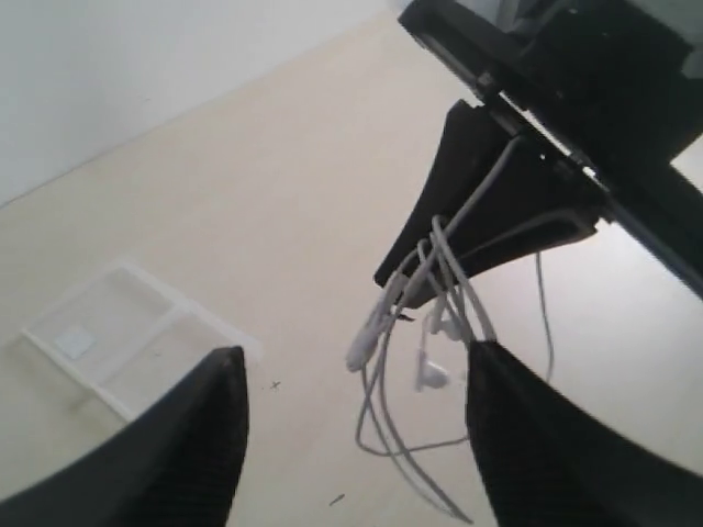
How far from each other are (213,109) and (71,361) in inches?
16.11

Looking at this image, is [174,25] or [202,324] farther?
[174,25]

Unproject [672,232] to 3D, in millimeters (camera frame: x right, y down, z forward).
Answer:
(94, -2, 158)

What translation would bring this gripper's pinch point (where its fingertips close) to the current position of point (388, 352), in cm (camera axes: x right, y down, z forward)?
(3.4, 7.2, 37.2)

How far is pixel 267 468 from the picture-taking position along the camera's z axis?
1.364 ft

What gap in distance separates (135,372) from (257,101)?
17.57 inches

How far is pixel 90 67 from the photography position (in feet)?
1.978

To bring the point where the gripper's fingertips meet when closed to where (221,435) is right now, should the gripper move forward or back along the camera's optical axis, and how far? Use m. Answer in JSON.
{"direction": "back", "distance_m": 0.021}

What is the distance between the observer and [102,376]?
1.516ft

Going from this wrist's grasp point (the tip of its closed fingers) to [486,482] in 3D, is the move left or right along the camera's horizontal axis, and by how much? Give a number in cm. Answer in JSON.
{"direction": "right", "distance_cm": 2.6}

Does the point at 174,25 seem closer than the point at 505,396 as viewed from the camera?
No

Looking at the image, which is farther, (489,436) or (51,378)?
(51,378)

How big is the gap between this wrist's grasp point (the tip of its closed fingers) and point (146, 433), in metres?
0.050

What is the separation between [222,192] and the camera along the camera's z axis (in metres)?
0.636

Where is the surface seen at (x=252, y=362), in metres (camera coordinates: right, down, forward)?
(-0.086, 0.109, 0.477)

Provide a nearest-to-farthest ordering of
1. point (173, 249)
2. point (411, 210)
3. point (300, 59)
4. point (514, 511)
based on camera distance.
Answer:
point (514, 511) → point (173, 249) → point (411, 210) → point (300, 59)

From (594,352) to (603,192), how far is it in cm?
38.5

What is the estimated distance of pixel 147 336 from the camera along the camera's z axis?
1.611 feet

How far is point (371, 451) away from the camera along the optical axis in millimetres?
428

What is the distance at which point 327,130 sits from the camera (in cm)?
73.8

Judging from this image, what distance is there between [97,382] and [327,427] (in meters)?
0.197

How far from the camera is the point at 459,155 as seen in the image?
192mm

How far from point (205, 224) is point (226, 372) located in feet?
1.687

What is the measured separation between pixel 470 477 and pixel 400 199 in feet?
1.062

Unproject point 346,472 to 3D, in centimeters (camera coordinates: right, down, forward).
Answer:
(-0.2, 17.9, 41.6)

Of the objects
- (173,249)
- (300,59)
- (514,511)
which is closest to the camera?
(514,511)

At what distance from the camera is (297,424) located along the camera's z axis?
1.446 ft
